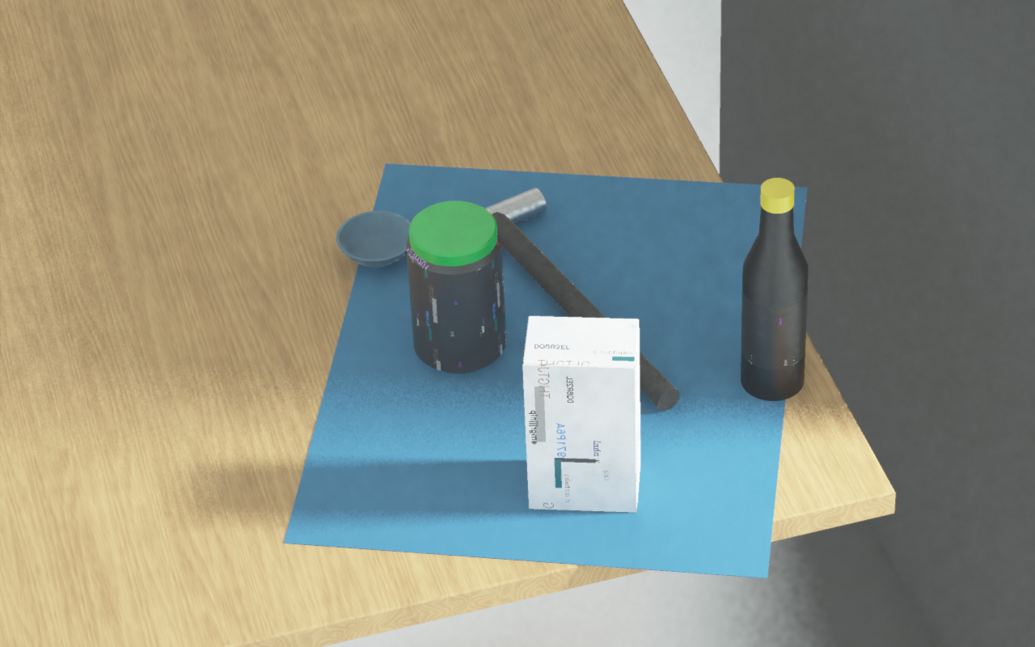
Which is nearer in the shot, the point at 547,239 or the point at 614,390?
the point at 614,390

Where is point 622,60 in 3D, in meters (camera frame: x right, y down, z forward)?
(0.112, -0.282, 3.300)

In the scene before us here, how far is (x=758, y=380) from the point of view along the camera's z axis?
287.3 cm

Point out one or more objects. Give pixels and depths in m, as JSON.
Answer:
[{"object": "box", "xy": [582, 413], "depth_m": 2.704}, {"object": "bowl", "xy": [373, 238], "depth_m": 3.080}]

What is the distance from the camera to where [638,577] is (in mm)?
3865

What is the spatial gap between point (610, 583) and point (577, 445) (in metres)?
1.151

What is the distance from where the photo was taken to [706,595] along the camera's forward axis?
3837mm

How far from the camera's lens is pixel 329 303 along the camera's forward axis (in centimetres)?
301.4

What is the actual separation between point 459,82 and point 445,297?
0.481m

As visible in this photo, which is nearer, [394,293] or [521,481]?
[521,481]

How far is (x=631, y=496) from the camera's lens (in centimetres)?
276.6

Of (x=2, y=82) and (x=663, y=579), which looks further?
(x=663, y=579)

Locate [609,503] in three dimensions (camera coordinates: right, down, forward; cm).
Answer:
(8.3, 16.2, 277.4)

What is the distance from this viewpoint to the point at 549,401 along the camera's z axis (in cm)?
269.8

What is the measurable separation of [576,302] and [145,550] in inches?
19.36

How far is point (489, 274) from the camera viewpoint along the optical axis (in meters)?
2.860

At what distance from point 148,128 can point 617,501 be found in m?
0.760

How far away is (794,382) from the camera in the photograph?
2.878m
